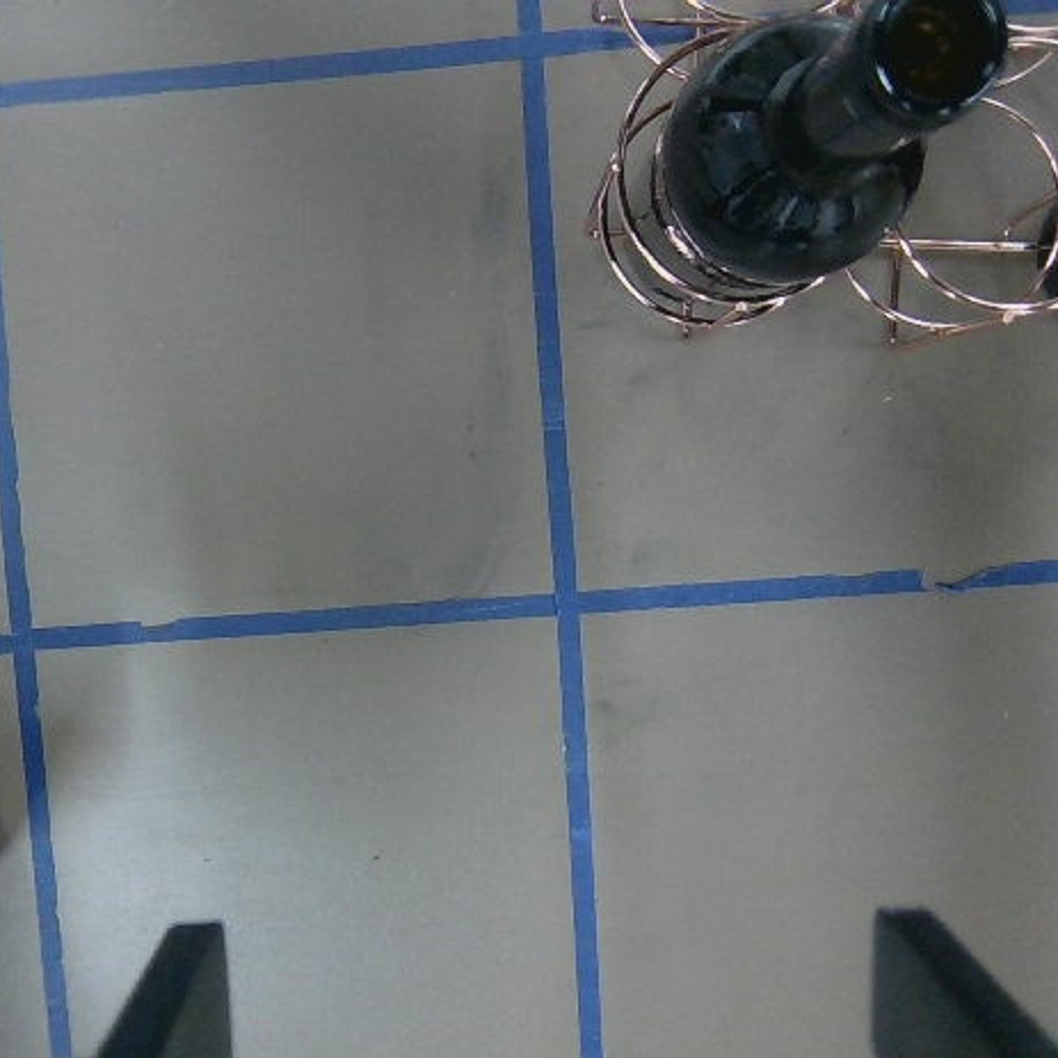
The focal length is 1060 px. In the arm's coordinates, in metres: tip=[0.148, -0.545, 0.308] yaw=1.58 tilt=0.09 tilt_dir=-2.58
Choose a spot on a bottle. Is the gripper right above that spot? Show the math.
Bottle: at (791, 154)
Going straight down, the gripper lands at: (528, 669)
Gap right in the image ≈ 0.065 m
Gap up in the image ≈ 0.154 m
Image right, in the arm's axes = (cos(yaw), sin(yaw)) = (cos(1.58), sin(1.58)) = (-0.009, 1.000)
Image up, in the arm's axes = (-sin(yaw), cos(yaw)) = (-1.000, -0.009)
Move = gap right × image right + gap up × image up = 0.065 × (-0.009, 1.000) + 0.154 × (-1.000, -0.009) = (-0.155, 0.064) m
Goal = tip + move = (0.148, -0.545) + (-0.155, 0.064) = (-0.007, -0.481) m
Length of the move = √((-0.155)² + 0.064²) = 0.168 m
Lined up (within 0.02 m)? 0.168 ≥ 0.02, so no
